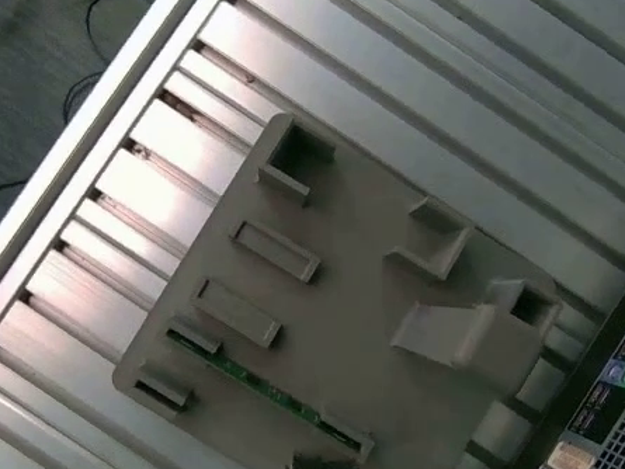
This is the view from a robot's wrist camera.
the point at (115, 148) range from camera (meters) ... 0.36
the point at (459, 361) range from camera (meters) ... 0.22
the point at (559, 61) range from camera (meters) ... 0.39
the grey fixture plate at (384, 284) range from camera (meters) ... 0.36
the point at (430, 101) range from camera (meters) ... 0.38
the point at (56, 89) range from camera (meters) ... 1.19
